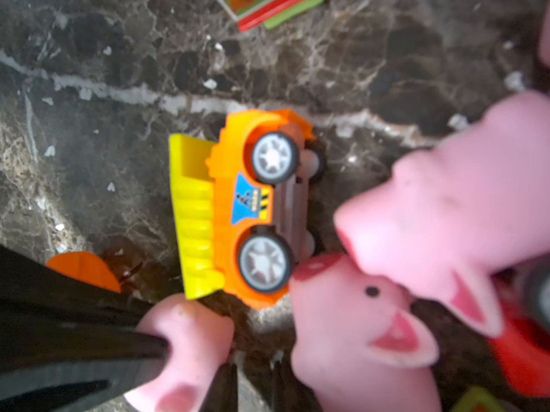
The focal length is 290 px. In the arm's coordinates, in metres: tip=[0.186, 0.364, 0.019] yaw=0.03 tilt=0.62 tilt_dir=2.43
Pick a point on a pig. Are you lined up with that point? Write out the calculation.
Pig: pixel (191, 346)
Spot straight below the gripper: (260, 363)
Error right in the image ~ -0.013 m
Error up in the image ~ 0.012 m
Image right, in the arm's axes = (cos(yaw), sin(yaw)) = (cos(0.03), sin(0.03)) = (1.000, 0.030)
Image up, in the arm's axes = (-sin(yaw), cos(yaw)) = (-0.030, 1.000)
Move = error right * image right + error up * image up = -0.013 * (1.000, 0.030) + 0.012 * (-0.030, 1.000) = (-0.013, 0.012) m
Target = tip + move = (0.186, 0.364) + (-0.013, 0.012) = (0.173, 0.376) m
Length of the move = sqrt((-0.013)**2 + 0.012**2) = 0.018 m
Lined up (within 0.02 m)? 0.018 < 0.02, so yes
